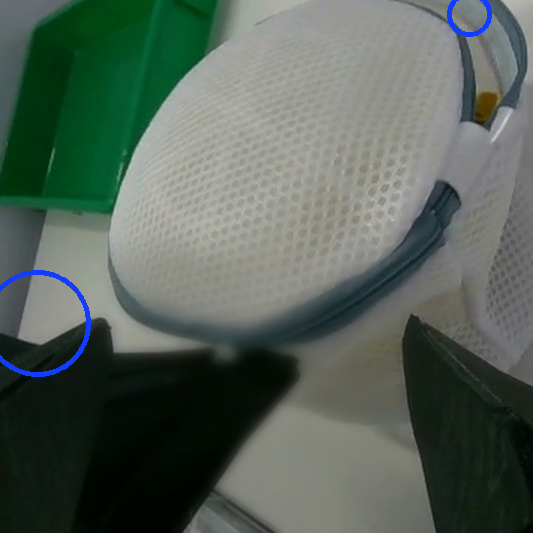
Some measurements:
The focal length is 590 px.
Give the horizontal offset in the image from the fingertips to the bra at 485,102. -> 7.2 centimeters to the right
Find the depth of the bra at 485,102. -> ~18.7 centimeters
